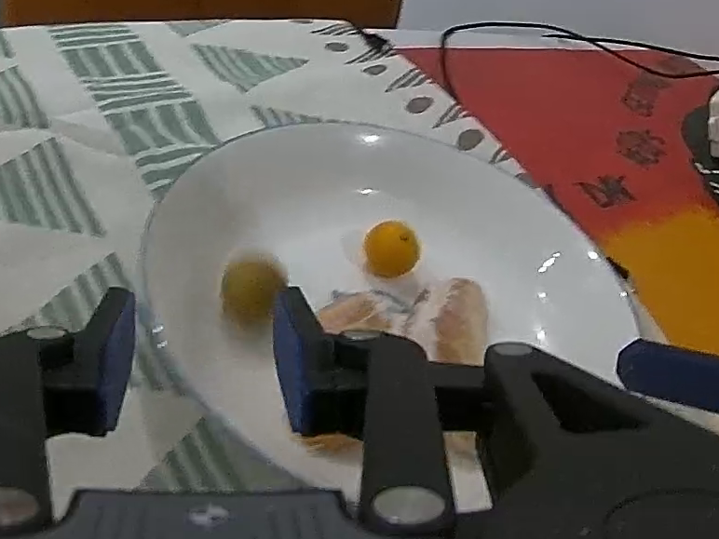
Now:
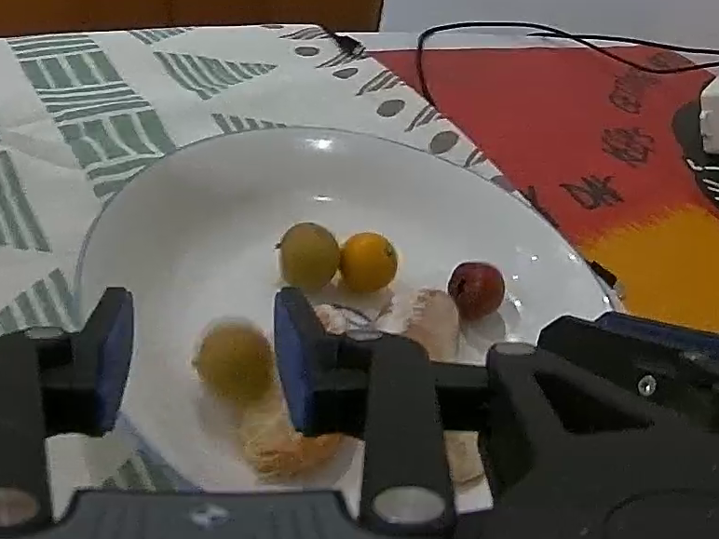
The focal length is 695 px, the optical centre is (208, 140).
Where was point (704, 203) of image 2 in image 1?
[711, 205]
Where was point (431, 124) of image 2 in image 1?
[457, 122]
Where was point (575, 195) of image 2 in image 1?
[590, 193]
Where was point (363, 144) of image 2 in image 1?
[399, 140]
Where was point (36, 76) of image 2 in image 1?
[78, 65]
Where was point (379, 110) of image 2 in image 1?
[408, 107]
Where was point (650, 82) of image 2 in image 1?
[662, 86]
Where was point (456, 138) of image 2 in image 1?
[481, 136]
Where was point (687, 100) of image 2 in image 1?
[697, 105]
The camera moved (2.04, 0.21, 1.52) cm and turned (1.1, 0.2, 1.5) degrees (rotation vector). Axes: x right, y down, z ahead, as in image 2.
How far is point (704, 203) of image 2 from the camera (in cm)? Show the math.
Match in image 1: (711, 205)
Lens distortion: too large to triangulate
Depth by eye ~ 40.0 cm
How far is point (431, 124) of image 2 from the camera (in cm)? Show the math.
Match in image 1: (457, 122)
Lens distortion: too large to triangulate
Depth by eye ~ 38.5 cm
